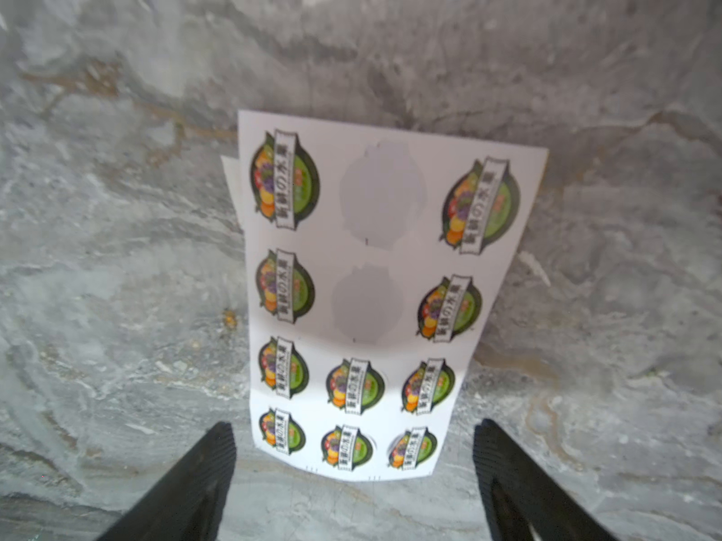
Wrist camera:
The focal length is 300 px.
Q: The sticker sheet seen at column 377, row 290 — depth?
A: About 93 mm from the camera.
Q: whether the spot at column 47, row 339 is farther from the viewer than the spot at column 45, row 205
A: yep
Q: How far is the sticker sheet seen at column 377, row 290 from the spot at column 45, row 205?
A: Close to 101 mm.
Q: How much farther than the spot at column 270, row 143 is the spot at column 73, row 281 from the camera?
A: 21 mm behind.
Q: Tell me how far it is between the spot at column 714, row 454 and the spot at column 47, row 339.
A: It's about 246 mm.
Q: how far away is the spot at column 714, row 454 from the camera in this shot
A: The spot at column 714, row 454 sits about 113 mm away.
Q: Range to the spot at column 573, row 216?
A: I'd estimate 80 mm.
